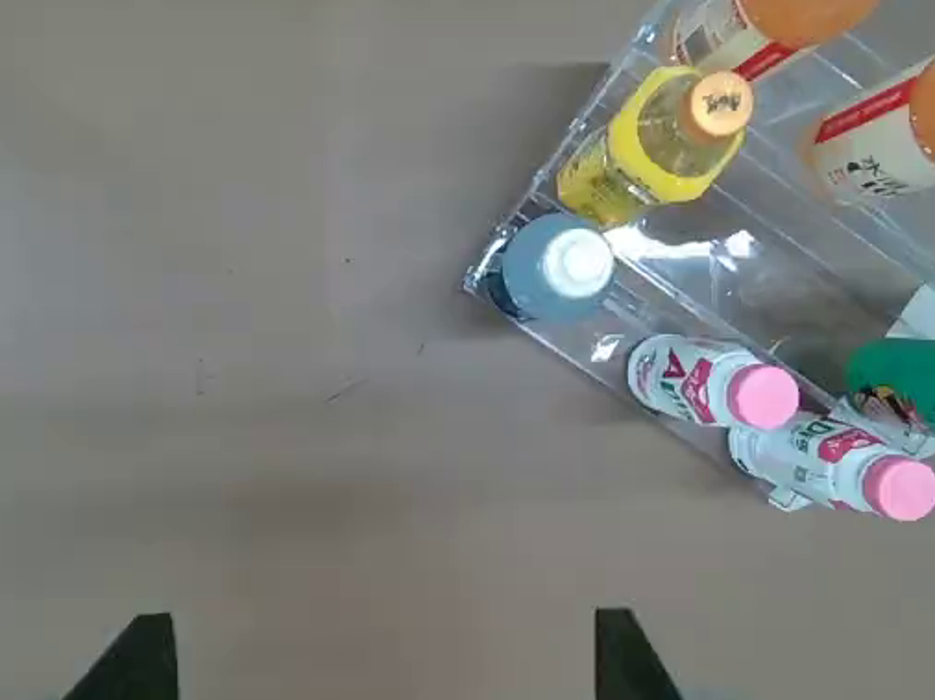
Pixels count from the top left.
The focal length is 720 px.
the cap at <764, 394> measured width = 4.1 centimeters
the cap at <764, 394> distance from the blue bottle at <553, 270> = 15.4 centimeters
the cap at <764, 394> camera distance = 43.5 centimeters
